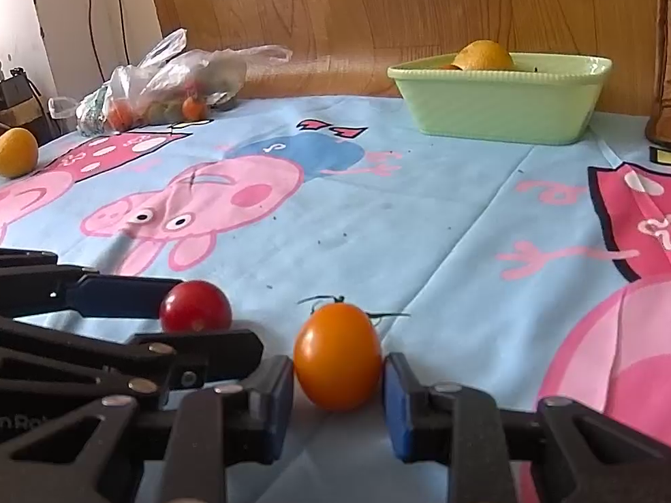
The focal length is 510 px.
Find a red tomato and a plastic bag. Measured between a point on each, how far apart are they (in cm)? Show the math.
Red tomato: pixel (194, 306), depth ≈ 18.8 cm
Plastic bag: pixel (141, 94), depth ≈ 59.6 cm
Gap in the image plane ≈ 28.9 cm
Depth gap = 59.6 − 18.8 = 40.8 cm
Straight-line distance = √(gap in the image plane² + depth gap²) = √(28.9² + 40.8²) = 50.0 cm
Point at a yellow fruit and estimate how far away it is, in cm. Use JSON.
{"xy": [16, 150], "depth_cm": 52.1}
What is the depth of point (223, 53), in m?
0.595
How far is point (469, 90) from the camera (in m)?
0.342
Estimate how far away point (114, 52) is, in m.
0.835
